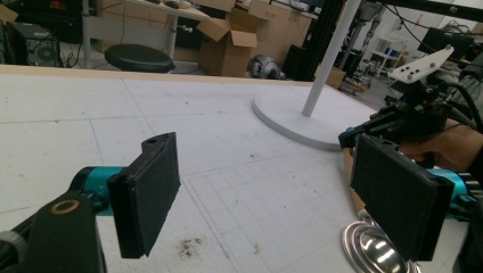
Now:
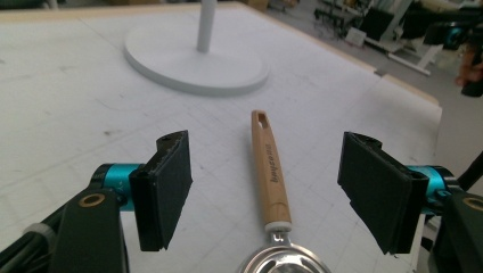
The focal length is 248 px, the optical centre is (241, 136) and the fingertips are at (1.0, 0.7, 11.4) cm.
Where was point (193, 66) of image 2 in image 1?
[300, 124]
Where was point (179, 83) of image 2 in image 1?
[294, 134]
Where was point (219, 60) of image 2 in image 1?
[318, 123]
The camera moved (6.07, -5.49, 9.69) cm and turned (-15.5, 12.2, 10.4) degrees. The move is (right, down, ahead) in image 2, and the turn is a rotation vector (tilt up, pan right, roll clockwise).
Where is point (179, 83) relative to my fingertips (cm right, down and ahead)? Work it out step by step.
Match in image 1: (294, 134)
Lens distortion: small
Without the rotation = (294, 134) rotated by (15.5, -12.2, -10.4) degrees = (234, 61)
Parallax in x = 234 - 179 = 55 px
Pixels from centre = 234 - 241 = -7 px
Depth = (focal length * move right - pixels from centre * move ahead) / parallax = (248 * 6.07 - (-7) * 9.69) / 55 = (1505.36 - (-67.83)) / 55 = 1573.19 / 55 = 28.6 cm
Right of the camera = (x - centre x) * depth / focal length = (179 - 241) * 28.6 / 248 = -7.2 cm
Down from the camera = (y - centre y) * depth / focal length = (83 - 136) * 28.6 / 248 = -6.1 cm
Offset = (right, down, depth) - fingertips = (-7.2, -6.1, 28.6) - (1.0, 0.7, 11.4) = (-8.2, -6.8, 17.2) cm
Between the fingers? no
